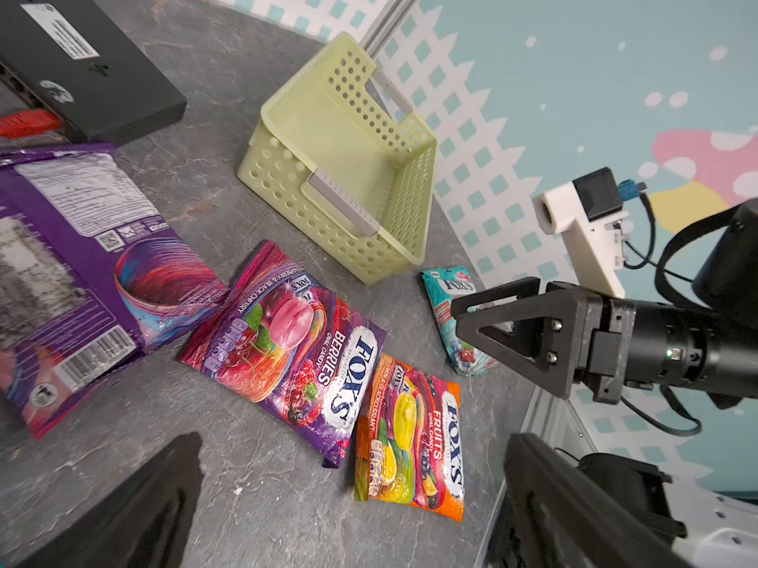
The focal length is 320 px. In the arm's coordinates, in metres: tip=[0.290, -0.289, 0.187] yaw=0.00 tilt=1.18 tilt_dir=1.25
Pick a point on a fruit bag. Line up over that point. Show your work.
Fruit bag: pixel (286, 346)
Spot straight below the gripper: (188, 484)
Gap right in the picture ≈ 0.047 m
Gap up in the picture ≈ 0.093 m
Picture right, in the arm's axes = (cos(yaw), sin(yaw)) = (cos(0.00), sin(0.00)) = (1.000, 0.000)
Picture up, in the arm's axes = (-sin(yaw), cos(yaw)) = (0.000, 1.000)
Move = gap right × picture right + gap up × picture up = 0.047 × (1.000, 0.000) + 0.093 × (0.000, 1.000) = (0.047, 0.093) m
New position = tip + move = (0.290, -0.289) + (0.047, 0.093) = (0.337, -0.196) m
Length of the move = √(0.047² + 0.093²) = 0.104 m
Lined up already (within 0.02 m)? 0.104 ≥ 0.02, so no
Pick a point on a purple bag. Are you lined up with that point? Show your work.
Purple bag: pixel (37, 253)
Spot straight below the gripper: (188, 484)
Gap right in the picture ≈ -0.120 m
Gap up in the picture ≈ 0.102 m
Picture right, in the arm's axes = (cos(yaw), sin(yaw)) = (cos(0.00), sin(0.00)) = (1.000, 0.000)
Picture up, in the arm's axes = (-sin(yaw), cos(yaw)) = (0.000, 1.000)
Move = gap right × picture right + gap up × picture up = -0.120 × (1.000, 0.000) + 0.102 × (0.000, 1.000) = (-0.120, 0.102) m
New position = tip + move = (0.290, -0.289) + (-0.120, 0.102) = (0.170, -0.187) m
Length of the move = √((-0.120)² + 0.102²) = 0.157 m
Lined up (within 0.02 m)? 0.157 ≥ 0.02, so no
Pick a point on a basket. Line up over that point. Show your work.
Basket: pixel (337, 164)
Spot straight below the gripper: (188, 484)
Gap right in the picture ≈ 0.099 m
Gap up in the picture ≈ 0.366 m
Picture right, in the arm's axes = (cos(yaw), sin(yaw)) = (cos(0.00), sin(0.00)) = (1.000, 0.000)
Picture up, in the arm's axes = (-sin(yaw), cos(yaw)) = (0.000, 1.000)
Move = gap right × picture right + gap up × picture up = 0.099 × (1.000, 0.000) + 0.366 × (0.000, 1.000) = (0.099, 0.366) m
New position = tip + move = (0.290, -0.289) + (0.099, 0.366) = (0.389, 0.077) m
Length of the move = √(0.099² + 0.366²) = 0.379 m
Lined up already (within 0.02 m)? 0.379 ≥ 0.02, so no
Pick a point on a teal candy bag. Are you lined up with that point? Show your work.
Teal candy bag: pixel (447, 282)
Spot straight below the gripper: (188, 484)
Gap right in the picture ≈ 0.300 m
Gap up in the picture ≈ 0.251 m
Picture right, in the arm's axes = (cos(yaw), sin(yaw)) = (cos(0.00), sin(0.00)) = (1.000, 0.000)
Picture up, in the arm's axes = (-sin(yaw), cos(yaw)) = (0.000, 1.000)
Move = gap right × picture right + gap up × picture up = 0.300 × (1.000, 0.000) + 0.251 × (0.000, 1.000) = (0.300, 0.251) m
New position = tip + move = (0.290, -0.289) + (0.300, 0.251) = (0.590, -0.038) m
Length of the move = √(0.300² + 0.251²) = 0.391 m
Lined up (within 0.02 m)? 0.391 ≥ 0.02, so no
